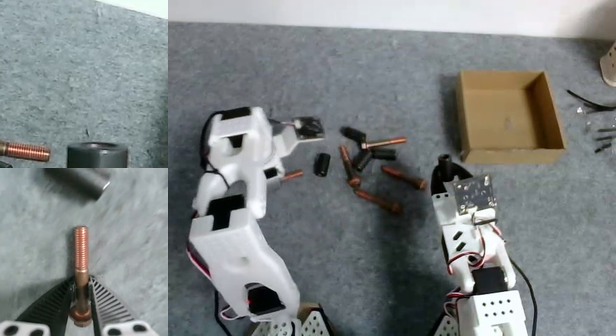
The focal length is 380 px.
The distance between the lens and the spot at pixel <64, 46> is 36.8 centimeters.
The distance between the lens and the spot at pixel <45, 54> is 35.4 centimeters.
Ranking the spot at pixel <51, 72> and the spot at pixel <62, 143> by depth, the farther comes out as the spot at pixel <51, 72>.
